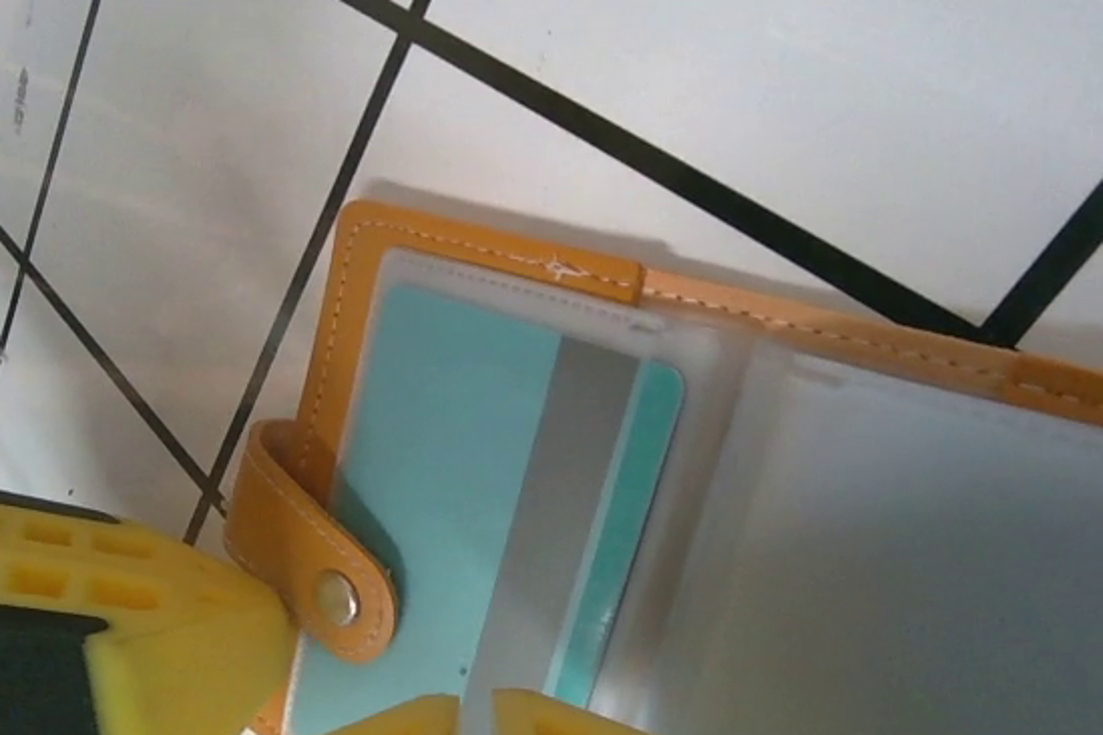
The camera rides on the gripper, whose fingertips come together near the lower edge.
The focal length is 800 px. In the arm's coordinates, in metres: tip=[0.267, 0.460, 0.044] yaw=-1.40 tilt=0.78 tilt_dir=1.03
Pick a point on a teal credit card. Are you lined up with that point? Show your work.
Teal credit card: pixel (507, 440)
Going straight down, the gripper lands at: (569, 687)
Error right in the image ≈ -0.009 m
Error up in the image ≈ 0.034 m
Image right, in the arm's axes = (cos(yaw), sin(yaw)) = (cos(-1.40), sin(-1.40)) = (0.170, -0.985)
Image up, in the arm's axes = (-sin(yaw), cos(yaw)) = (0.985, 0.170)
Move = error right × image right + error up × image up = -0.009 × (0.170, -0.985) + 0.034 × (0.985, 0.170) = (0.032, 0.015) m
New position = tip + move = (0.267, 0.460) + (0.032, 0.015) = (0.299, 0.475) m
Distance to move = √(0.032² + 0.015²) = 0.035 m
Lined up (within 0.02 m)? 0.035 ≥ 0.02, so no
